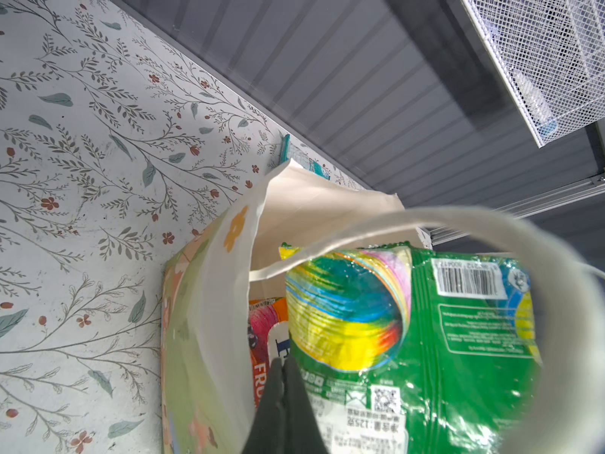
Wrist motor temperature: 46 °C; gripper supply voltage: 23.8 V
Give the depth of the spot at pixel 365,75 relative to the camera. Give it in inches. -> 20.9 in
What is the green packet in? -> A pale bag with a handle
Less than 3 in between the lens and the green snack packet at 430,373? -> no
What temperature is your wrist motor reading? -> My wrist motor is reading 46 °C.
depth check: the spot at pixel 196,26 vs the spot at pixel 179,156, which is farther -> the spot at pixel 196,26
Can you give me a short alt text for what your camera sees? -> Open bag of colourful packets on a floral-patterned surface
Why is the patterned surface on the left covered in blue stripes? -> It isn't striped; it has a pattern of leaves, sprigs and small flowers on a pale background.
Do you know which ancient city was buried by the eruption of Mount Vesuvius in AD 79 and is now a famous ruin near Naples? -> That was Pompeii, which was buried under ash and pumice.
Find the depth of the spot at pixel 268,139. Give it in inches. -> 21.2 in
